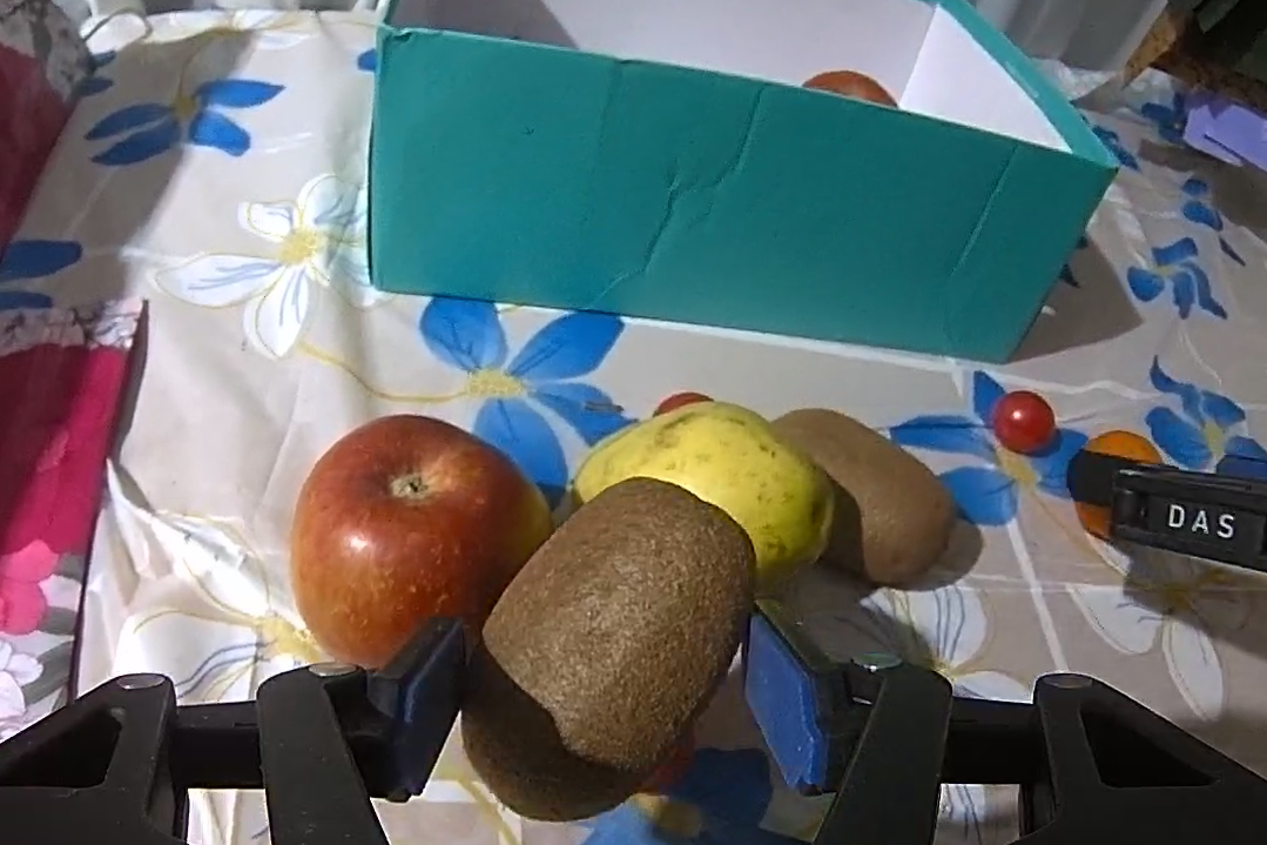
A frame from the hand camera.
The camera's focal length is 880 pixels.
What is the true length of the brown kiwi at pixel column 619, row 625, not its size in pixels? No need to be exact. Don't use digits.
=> fifty-nine millimetres
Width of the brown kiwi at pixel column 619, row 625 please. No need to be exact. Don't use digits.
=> thirty-seven millimetres
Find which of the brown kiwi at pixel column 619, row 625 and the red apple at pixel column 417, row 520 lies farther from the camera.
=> the red apple
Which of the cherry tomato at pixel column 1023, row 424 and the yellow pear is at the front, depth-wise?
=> the yellow pear
